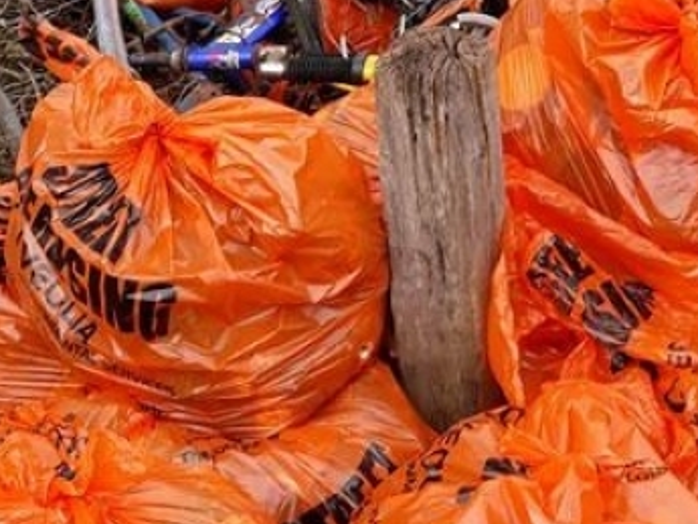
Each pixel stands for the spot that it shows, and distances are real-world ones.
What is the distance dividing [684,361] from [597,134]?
44 centimetres

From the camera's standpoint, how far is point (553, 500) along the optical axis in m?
2.19

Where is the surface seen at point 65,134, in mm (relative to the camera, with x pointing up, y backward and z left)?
(217, -2654, 482)

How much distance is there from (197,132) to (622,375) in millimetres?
842

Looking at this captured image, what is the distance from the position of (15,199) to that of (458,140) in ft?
2.63

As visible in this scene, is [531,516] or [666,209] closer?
[531,516]

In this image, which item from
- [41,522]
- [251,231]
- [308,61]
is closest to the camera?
[41,522]

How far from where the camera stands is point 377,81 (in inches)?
96.0

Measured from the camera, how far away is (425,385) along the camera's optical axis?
2.78 metres

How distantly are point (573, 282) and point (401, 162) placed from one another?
0.47 meters

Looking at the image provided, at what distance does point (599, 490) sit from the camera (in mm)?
2271

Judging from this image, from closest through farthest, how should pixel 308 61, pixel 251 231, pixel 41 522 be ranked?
pixel 41 522 < pixel 251 231 < pixel 308 61

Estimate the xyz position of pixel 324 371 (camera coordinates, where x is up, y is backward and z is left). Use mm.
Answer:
(-186, -2658, 41)

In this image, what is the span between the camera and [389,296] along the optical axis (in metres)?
2.74

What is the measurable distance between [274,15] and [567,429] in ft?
4.67

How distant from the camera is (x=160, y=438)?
263 cm

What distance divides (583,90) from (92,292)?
0.97 m

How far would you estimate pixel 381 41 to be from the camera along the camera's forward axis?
3.65 metres

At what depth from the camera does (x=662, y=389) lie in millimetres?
2684

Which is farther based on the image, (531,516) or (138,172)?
(138,172)

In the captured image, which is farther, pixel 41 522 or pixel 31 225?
pixel 31 225

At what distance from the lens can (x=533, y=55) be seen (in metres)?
2.91

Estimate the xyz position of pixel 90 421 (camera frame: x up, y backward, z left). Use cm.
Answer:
(-27, -265, 44)
